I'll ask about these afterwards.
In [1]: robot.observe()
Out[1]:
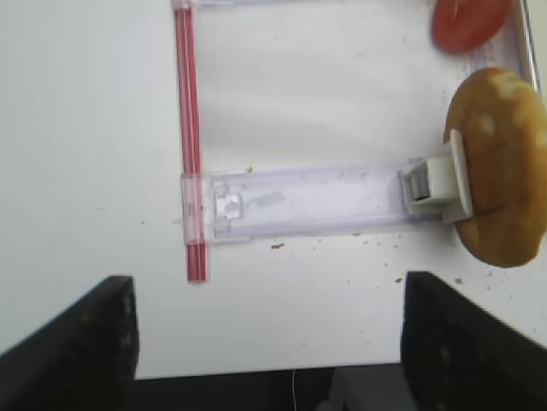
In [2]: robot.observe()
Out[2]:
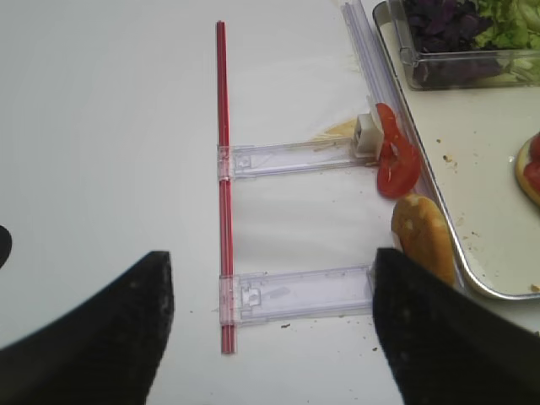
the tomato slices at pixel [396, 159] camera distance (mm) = 376
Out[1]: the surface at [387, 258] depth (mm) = 286
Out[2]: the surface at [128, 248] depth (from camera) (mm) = 367
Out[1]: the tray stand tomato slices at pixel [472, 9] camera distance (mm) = 281
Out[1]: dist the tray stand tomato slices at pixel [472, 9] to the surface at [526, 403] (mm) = 260
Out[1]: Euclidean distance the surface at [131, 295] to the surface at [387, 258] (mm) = 193
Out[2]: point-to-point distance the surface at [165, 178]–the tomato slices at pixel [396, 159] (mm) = 219
